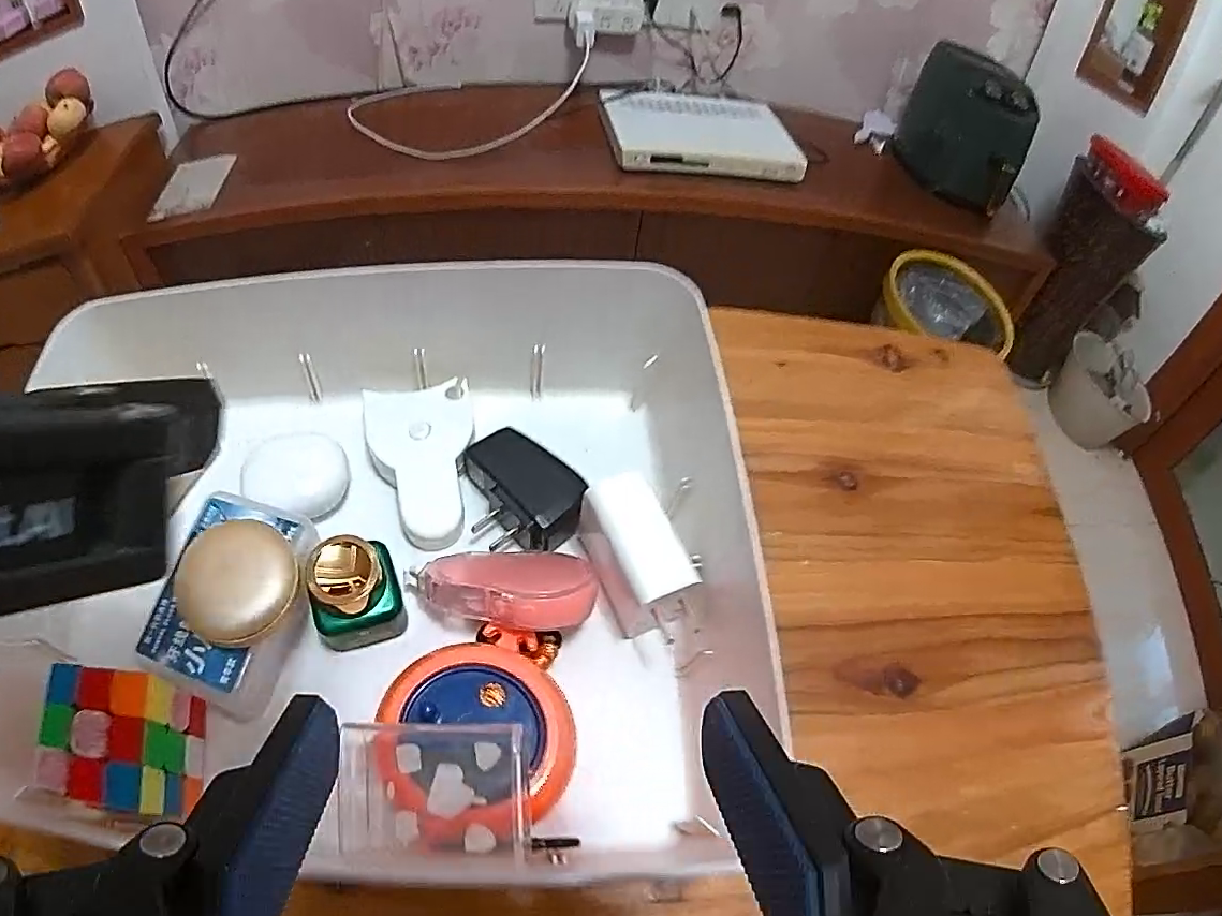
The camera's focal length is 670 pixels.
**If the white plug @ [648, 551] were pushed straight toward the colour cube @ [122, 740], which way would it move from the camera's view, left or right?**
left

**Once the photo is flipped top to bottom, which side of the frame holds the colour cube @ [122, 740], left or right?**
left

